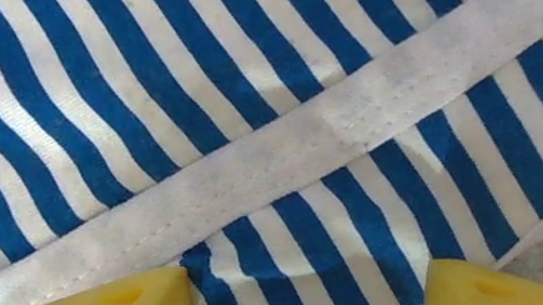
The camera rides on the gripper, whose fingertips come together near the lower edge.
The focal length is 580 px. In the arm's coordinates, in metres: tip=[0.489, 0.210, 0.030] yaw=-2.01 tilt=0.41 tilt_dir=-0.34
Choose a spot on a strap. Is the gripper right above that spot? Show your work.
Strap: pixel (419, 76)
Going straight down, the gripper lands at: (310, 271)
Error right in the picture: about 0.019 m
Error up in the picture: about 0.034 m
Picture right, in the arm's axes = (cos(yaw), sin(yaw)) = (cos(-2.01), sin(-2.01)) = (-0.425, -0.905)
Picture up, in the arm's axes = (-sin(yaw), cos(yaw)) = (0.905, -0.425)
Move = error right * picture right + error up * picture up = 0.019 * (-0.425, -0.905) + 0.034 * (0.905, -0.425) = (0.023, -0.032) m
Goal = tip + move = (0.489, 0.210) + (0.023, -0.032) = (0.512, 0.178) m
Distance to move = sqrt(0.023^2 + (-0.032)^2) = 0.039 m
Lined up (within 0.02 m)? 0.039 >= 0.02, so no
